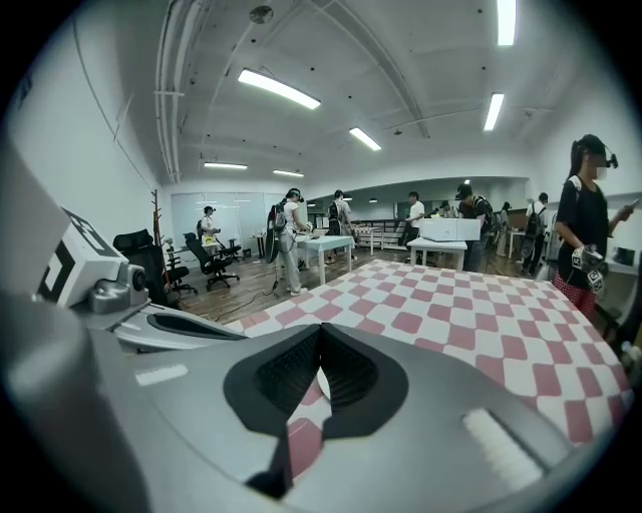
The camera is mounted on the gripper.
Checking: how far is the surface at column 378, row 126 from my camera right now?
A. 10.3 ft
B. 14.5 ft
Answer: A
Checking: how far is the surface at column 352, row 167 from my camera right now?
A. 29.7 ft
B. 15.4 ft
C. 57.1 ft
Answer: B
Checking: how far is the surface at column 388, row 177 from my camera right now?
A. 13.4 ft
B. 29.4 ft
Answer: A
Checking: how far is the surface at column 299, row 291 from my camera right now?
A. 17.2 ft
B. 7.3 ft
C. 11.2 ft
Answer: B
Checking: how far is the surface at column 429, row 196 from my camera right now?
A. 13.9 ft
B. 7.2 ft
Answer: A
